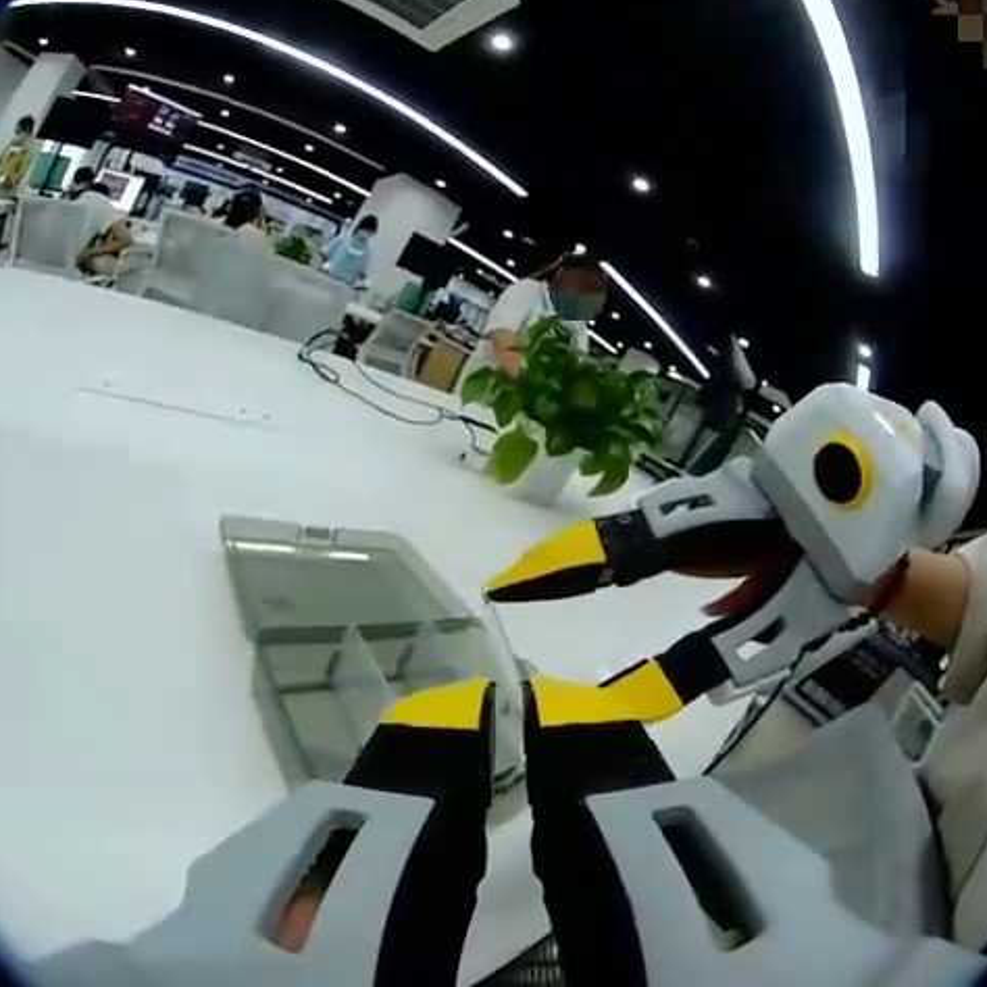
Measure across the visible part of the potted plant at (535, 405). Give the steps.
Real span ~ 30.1 cm
Endpoints: (478, 371), (632, 463)
Apparent span = sqrt((632 - 478)**2 + (463 - 371)**2) = 179 px
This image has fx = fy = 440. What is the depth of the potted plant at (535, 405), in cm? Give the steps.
Depth = focal length * real span / apparent span = 440 * 30.1 / 179 = 74.0 cm
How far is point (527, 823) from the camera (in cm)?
20.0
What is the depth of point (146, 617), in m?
0.184
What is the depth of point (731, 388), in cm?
207.0
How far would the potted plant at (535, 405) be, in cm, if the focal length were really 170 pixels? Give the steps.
Depth = focal length * real span / apparent span = 170 * 30.1 / 179 = 28.6 cm
